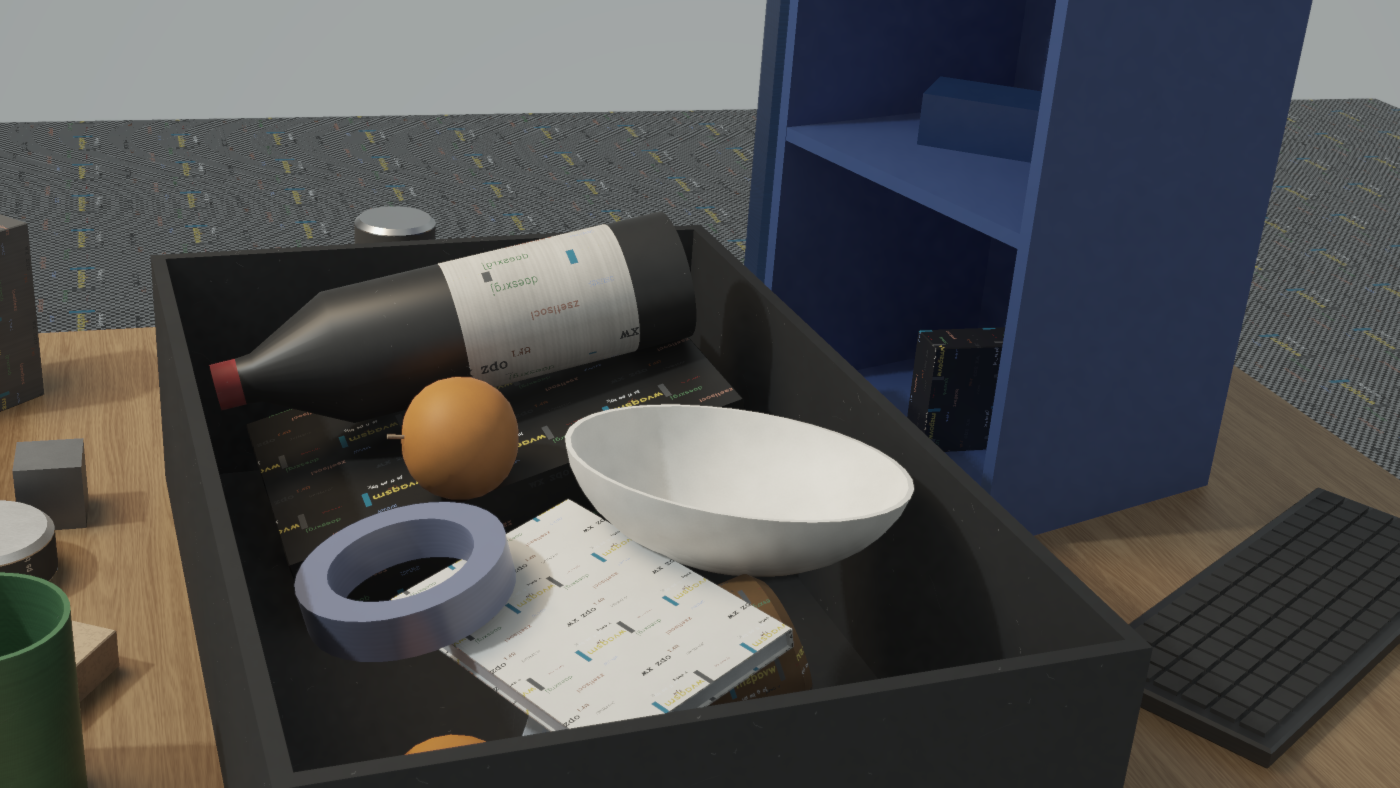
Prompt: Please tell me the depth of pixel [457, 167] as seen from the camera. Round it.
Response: 5.0 m

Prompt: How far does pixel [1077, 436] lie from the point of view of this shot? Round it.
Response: 1.2 m

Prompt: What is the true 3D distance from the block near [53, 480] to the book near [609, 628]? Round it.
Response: 0.5 m

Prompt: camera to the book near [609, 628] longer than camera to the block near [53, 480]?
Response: no

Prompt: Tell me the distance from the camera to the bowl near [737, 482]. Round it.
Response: 1.0 m

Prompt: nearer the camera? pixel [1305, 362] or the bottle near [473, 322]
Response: the bottle near [473, 322]

